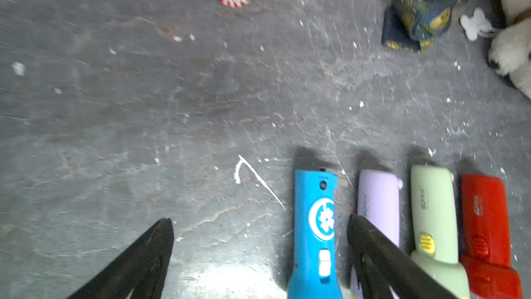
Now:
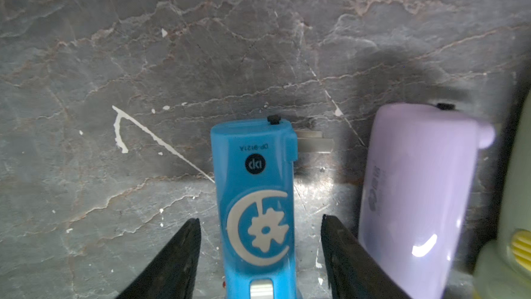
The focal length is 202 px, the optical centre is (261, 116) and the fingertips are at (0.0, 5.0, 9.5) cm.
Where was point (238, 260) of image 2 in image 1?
[315, 234]
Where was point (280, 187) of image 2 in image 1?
[332, 197]
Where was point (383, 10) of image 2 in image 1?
[358, 131]
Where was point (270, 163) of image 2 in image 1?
[328, 186]
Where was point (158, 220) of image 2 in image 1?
[244, 232]
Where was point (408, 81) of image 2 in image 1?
[369, 161]
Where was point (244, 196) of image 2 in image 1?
[318, 200]
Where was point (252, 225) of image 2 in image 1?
[321, 216]
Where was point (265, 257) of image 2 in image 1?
[326, 235]
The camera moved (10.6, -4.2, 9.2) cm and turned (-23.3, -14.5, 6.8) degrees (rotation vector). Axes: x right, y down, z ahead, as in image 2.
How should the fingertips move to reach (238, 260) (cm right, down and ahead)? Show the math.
Match in image 1: (315, 234)
Lens distortion: small
With the camera's turn undone = (315, 234) rotated by (23.3, 14.5, -6.8) degrees = (373, 138)
Disparity in x = 373 − 238 = 135 px
Pixels from centre = 373 − 261 = 112 px
Depth = (focal length × move right − pixels from centre × move ahead) ÷ disparity = (202 × 10.6 − 112 × 9.2) ÷ 135 = (2141.2 − 1030.4) ÷ 135 = 1110.8 ÷ 135 = 8.2 cm
Right of the camera ≈ -1.0 cm
Down from the camera ≈ 5.5 cm
From the fingertips = (right, down, depth) − fingertips = (-1.0, 5.5, 8.2) − (0.0, 5.0, 9.5) = (-1.0, 0.5, -1.3) cm
Between the fingers? yes
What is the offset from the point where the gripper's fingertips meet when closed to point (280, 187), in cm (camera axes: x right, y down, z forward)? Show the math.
Match in image 1: (332, 197)
Lens distortion: small
With the camera's turn undone = (332, 197) rotated by (23.3, 14.5, -6.8) degrees = (394, 103)
Disparity in x = 394 − 280 = 114 px
Pixels from centre = 394 − 261 = 133 px
Depth = (focal length × move right − pixels from centre × move ahead) ÷ disparity = (202 × 10.6 − 133 × 9.2) ÷ 114 = (2141.2 − 1223.6) ÷ 114 = 917.6 ÷ 114 = 8.0 cm
Right of the camera = (x − centre x) × depth ÷ focal length = (280 − 261) × 8.0 ÷ 202 = 0.8 cm
Down from the camera = (y − centre y) × depth ÷ focal length = (187 − 116) × 8.0 ÷ 202 = 2.8 cm
From the fingertips = (right, down, depth) − fingertips = (0.8, 2.8, 8.0) − (0.0, 5.0, 9.5) = (0.8, -2.2, -1.5) cm
Between the fingers? no
